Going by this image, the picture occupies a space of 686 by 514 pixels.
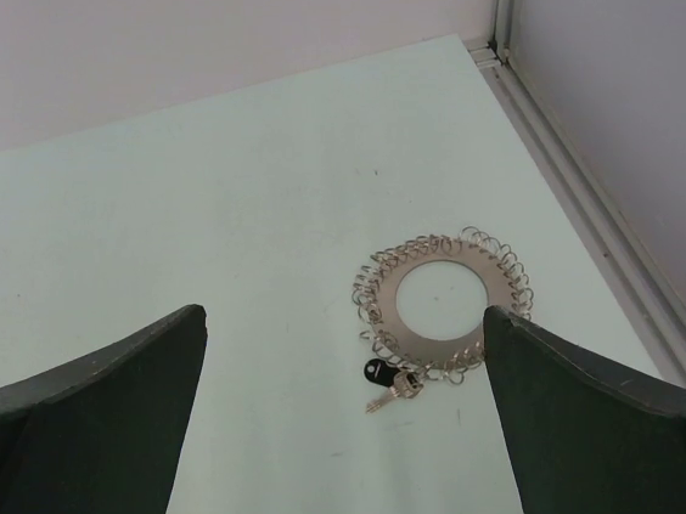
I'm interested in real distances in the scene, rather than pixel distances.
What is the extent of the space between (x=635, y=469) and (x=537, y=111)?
0.584m

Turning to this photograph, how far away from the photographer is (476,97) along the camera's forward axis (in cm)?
58.2

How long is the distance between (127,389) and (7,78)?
70.7cm

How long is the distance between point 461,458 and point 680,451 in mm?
334

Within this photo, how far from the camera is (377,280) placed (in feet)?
1.527

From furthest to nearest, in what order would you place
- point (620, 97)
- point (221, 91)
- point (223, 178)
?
point (221, 91) → point (223, 178) → point (620, 97)

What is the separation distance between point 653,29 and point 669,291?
0.230m

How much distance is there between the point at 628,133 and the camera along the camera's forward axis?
0.465m

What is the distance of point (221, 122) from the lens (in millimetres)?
635

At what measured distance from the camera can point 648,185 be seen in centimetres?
45.2

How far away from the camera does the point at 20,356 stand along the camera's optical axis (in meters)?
0.484

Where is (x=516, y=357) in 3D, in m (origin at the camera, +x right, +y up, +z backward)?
(0.044, -0.026, -0.120)

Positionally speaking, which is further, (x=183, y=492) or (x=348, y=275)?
(x=348, y=275)

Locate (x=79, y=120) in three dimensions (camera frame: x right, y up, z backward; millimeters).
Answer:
(-382, 198, -687)

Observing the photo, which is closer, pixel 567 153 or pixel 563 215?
pixel 563 215

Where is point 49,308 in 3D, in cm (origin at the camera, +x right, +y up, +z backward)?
(-31.9, -5.5, -51.3)

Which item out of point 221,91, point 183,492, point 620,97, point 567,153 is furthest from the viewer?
point 221,91

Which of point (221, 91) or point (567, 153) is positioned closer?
point (567, 153)

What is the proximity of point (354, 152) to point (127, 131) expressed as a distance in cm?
32.9

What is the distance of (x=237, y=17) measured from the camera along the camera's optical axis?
60.8cm

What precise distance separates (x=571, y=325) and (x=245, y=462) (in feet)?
0.984

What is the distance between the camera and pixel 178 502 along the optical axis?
14.98 inches

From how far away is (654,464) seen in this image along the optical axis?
0.066 m
